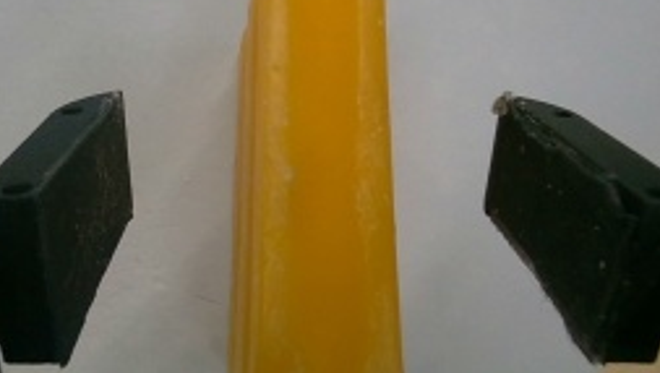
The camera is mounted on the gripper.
From the camera's viewpoint, the farther of the spot at (562, 89) and the bar at pixel (319, 173) is the spot at (562, 89).
Comparing how far the spot at (63, 277) and the spot at (16, 129) are from the camera, the nearer is the spot at (63, 277).
In camera coordinates, the spot at (121, 126) has a depth of 103 millimetres.
The camera sees the spot at (554, 220) at a depth of 93 millimetres.
The range from the camera to the spot at (272, 272) is 109 millimetres.
The spot at (510, 191) sits 106 millimetres from the camera.
